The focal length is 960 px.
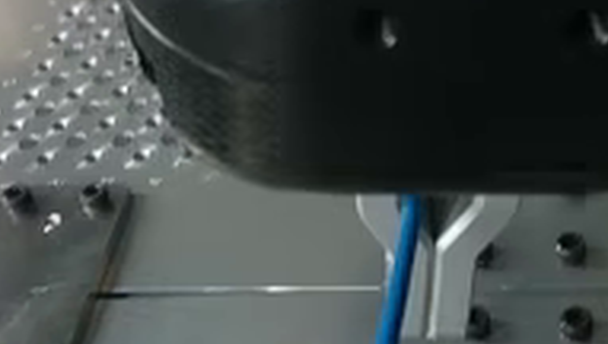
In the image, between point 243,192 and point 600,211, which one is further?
point 243,192

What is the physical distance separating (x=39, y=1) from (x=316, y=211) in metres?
0.21

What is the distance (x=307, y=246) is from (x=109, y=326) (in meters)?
0.07

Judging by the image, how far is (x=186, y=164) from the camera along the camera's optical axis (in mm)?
376

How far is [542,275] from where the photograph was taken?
0.992ft

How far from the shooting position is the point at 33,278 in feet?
1.11

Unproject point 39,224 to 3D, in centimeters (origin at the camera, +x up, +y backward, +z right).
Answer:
(-1.9, -35.8, -9.6)

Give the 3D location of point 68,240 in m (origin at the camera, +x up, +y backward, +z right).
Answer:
(-0.025, -0.349, -0.084)

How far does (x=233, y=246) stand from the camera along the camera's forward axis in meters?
0.34

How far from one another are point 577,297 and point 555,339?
18mm

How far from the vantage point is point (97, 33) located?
453mm

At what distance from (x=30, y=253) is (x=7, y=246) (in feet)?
0.03

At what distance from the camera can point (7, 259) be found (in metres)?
0.35

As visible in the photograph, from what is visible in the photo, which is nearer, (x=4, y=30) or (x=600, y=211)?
(x=600, y=211)

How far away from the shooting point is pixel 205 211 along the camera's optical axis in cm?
35.4

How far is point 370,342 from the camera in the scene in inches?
11.65
